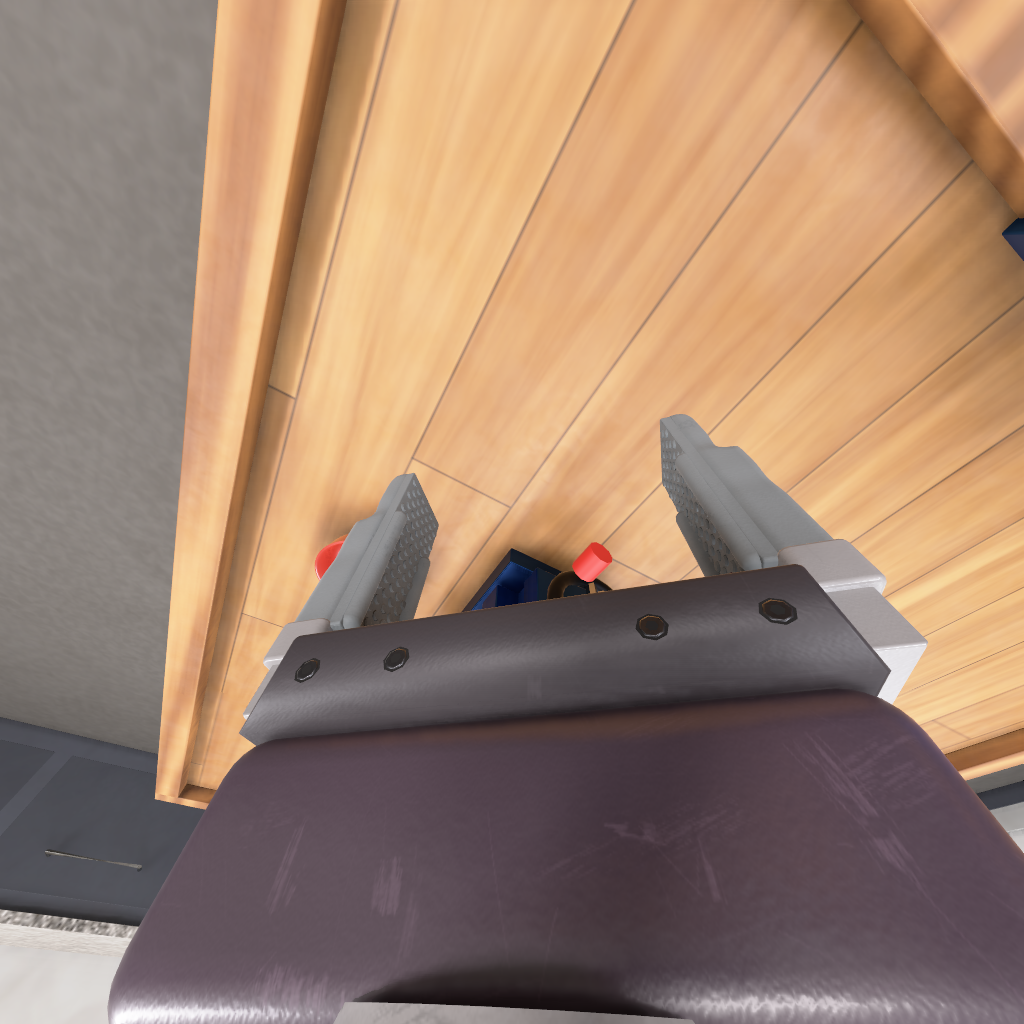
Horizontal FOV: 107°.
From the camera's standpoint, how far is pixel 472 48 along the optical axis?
233 mm

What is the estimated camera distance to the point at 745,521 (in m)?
0.09

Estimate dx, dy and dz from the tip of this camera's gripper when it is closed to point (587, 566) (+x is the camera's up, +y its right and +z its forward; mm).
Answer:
(-61, 55, 176)

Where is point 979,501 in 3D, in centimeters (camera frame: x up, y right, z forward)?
(1.1, 49.6, 40.2)

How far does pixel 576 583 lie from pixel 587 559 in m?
0.09

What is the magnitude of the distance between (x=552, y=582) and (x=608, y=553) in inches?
2.83

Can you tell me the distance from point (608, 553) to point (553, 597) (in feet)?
0.23

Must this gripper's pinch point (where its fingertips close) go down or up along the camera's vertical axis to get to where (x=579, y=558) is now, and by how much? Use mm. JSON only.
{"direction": "down", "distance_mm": 55}

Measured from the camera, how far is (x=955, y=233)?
0.903ft

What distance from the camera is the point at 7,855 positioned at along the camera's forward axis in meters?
2.29

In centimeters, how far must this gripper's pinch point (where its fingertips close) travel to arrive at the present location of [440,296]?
23.7

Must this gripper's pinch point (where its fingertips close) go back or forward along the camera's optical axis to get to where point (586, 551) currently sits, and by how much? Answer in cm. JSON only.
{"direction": "forward", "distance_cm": 17.8}

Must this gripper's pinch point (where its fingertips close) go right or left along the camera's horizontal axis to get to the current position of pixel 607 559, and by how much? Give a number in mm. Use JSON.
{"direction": "right", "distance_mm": 72}

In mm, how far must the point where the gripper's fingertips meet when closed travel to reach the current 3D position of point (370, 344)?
262

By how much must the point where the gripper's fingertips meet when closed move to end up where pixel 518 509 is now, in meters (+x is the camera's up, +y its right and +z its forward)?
(-0.011, -0.003, 0.277)

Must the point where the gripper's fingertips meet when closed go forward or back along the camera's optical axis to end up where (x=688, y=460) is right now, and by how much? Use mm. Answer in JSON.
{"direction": "back", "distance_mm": 42}

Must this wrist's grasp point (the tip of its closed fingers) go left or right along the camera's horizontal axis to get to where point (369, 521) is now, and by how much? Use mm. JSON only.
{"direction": "left", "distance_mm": 58}

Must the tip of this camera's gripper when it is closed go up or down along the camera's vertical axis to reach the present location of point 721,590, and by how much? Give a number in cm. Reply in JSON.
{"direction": "down", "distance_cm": 2.7}

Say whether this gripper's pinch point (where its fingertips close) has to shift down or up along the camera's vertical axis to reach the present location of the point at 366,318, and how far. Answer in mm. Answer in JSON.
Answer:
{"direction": "up", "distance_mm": 150}

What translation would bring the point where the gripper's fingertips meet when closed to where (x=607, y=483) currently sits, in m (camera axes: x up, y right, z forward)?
(0.016, 0.092, 0.253)
